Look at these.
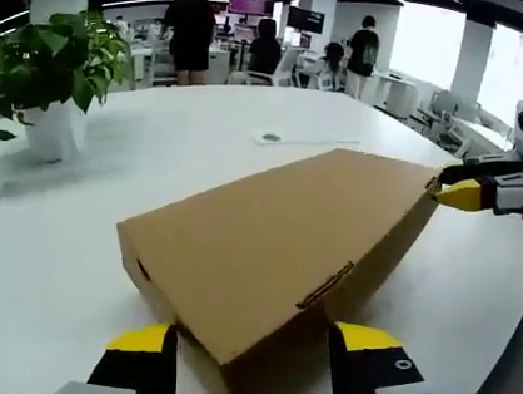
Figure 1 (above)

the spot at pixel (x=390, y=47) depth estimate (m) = 4.72
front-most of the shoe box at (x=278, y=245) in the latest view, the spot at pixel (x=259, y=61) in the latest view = shoe box at (x=278, y=245) in the latest view
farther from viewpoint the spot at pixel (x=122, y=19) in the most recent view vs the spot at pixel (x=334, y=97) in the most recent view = spot at pixel (x=122, y=19) in the most recent view
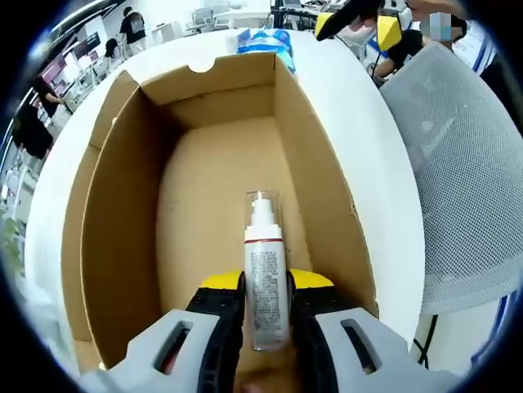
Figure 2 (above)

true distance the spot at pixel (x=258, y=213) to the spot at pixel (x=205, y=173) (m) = 0.08
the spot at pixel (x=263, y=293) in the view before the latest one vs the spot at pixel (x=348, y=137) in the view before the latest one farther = spot at pixel (x=348, y=137) in the view before the latest one
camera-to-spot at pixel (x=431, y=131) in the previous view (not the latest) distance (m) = 3.94
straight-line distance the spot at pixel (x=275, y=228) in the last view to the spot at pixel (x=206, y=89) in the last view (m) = 0.16
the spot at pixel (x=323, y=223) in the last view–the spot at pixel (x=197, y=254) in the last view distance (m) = 0.11
